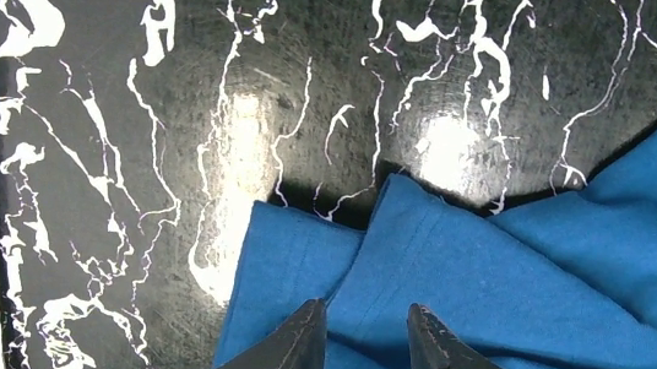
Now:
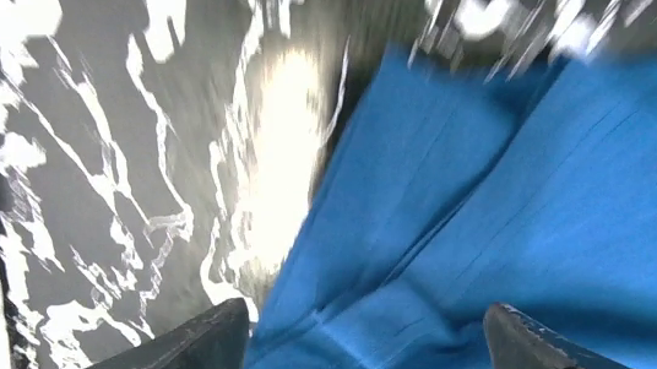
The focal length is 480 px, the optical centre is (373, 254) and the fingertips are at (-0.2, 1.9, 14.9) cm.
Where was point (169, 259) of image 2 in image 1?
[158, 243]
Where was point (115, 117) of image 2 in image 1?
[113, 119]
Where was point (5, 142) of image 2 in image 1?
[16, 151]
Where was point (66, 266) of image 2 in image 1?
[61, 257]
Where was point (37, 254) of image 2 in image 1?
[33, 247]
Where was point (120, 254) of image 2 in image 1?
[116, 246]
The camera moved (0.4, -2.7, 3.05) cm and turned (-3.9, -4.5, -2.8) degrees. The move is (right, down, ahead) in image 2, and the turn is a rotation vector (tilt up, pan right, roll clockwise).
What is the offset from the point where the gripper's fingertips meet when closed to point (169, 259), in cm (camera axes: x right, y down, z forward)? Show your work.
Match in image 1: (158, 243)
Lens distortion: small
Corrected for the turn = (158, 243) rotated by (3.9, 4.5, 2.8) degrees = (203, 202)
Shift in y = 202 - 259 = -57 px
Pixels from centre = 202 - 254 = -52 px
Depth = (focal length * move down - pixels from centre * move ahead) / shift = (480 * (-2.7) - (-52) * 3.05) / (-57) = (-1296 - (-158.6)) / (-57) = -1137.4 / (-57) = 20.0 cm
Right of the camera = (x - centre x) * depth / focal length = (169 - 373) * 20.0 / 480 = -8.5 cm
Down from the camera = (y - centre y) * depth / focal length = (259 - 254) * 20.0 / 480 = 0.2 cm
From the fingertips = (right, down, depth) - fingertips = (-8.5, 0.2, 20.0) - (-0.2, 1.9, 14.9) = (-8.3, -1.7, 5.1) cm
Would closing now pinch that exact spot? no
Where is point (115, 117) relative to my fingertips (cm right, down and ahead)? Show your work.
Match in image 1: (113, 119)
Lens distortion: small
Corrected for the turn = (113, 119) rotated by (3.9, 4.5, 2.8) degrees = (162, 77)
Shift in x = 162 - 115 = 47 px
Pixels from centre = 162 - 373 = -211 px
Depth = (focal length * move right - pixels from centre * move ahead) / shift = (480 * 0.4 - (-211) * 3.05) / 47 = (192 - (-643.55)) / 47 = 835.55 / 47 = 17.8 cm
Right of the camera ~ -9.7 cm
Down from the camera ~ -5.2 cm
From the fingertips = (right, down, depth) - fingertips = (-9.7, -5.2, 17.8) - (-0.2, 1.9, 14.9) = (-9.5, -7.1, 2.9) cm
Would closing now pinch that exact spot? no
